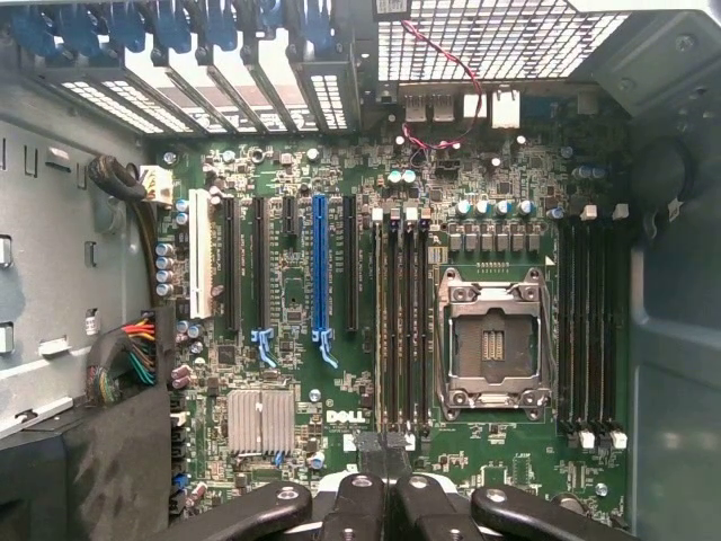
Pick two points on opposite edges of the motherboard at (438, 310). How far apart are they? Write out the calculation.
Real size: about 31.2 cm
Edge pixels: (176, 310), (626, 310)
Size in the image = 626 - 176 = 450 px
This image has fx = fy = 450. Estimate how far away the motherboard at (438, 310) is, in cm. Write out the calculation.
Distance from the camera = focal length * real size / size in the image = 450 * 31.2 / 450 = 31.2 cm
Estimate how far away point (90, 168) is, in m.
0.250
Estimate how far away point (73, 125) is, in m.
0.240
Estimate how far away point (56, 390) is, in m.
0.226
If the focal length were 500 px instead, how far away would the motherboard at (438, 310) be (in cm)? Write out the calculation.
Distance from the camera = focal length * real size / size in the image = 500 * 31.2 / 450 = 34.7 cm
